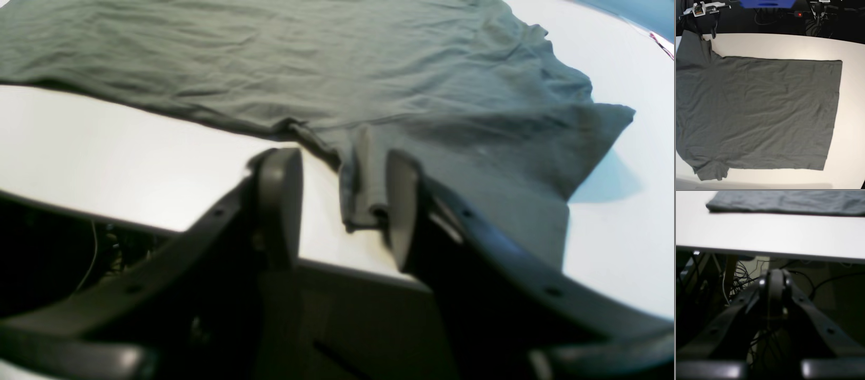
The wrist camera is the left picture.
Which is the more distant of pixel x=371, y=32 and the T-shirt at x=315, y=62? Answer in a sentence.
For pixel x=371, y=32 versus the T-shirt at x=315, y=62, the deeper object is pixel x=371, y=32.
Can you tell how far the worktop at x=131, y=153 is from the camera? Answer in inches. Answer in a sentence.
The worktop at x=131, y=153 is at a depth of 7.0 in.
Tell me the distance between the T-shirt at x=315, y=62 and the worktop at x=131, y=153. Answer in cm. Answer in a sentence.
Measured in 3D, the distance from the T-shirt at x=315, y=62 to the worktop at x=131, y=153 is 17.7 cm.
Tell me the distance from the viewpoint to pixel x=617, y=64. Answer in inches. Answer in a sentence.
Pixel x=617, y=64 sits 15.3 in from the camera.
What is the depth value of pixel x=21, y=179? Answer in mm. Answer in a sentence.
From the lens, pixel x=21, y=179 is about 156 mm away.
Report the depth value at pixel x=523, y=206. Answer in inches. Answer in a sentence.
The distance from the camera to pixel x=523, y=206 is 7.3 in.
